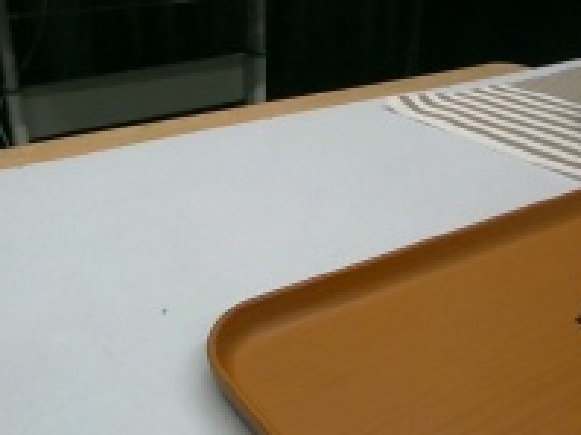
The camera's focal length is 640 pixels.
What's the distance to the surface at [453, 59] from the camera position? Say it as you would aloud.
One hundred forty-two centimetres
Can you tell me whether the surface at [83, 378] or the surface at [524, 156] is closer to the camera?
The surface at [83, 378]
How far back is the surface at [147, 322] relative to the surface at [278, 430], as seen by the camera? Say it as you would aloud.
Six centimetres
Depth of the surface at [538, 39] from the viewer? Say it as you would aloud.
One hundred seventeen centimetres
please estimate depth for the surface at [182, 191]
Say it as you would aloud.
Thirty-nine centimetres
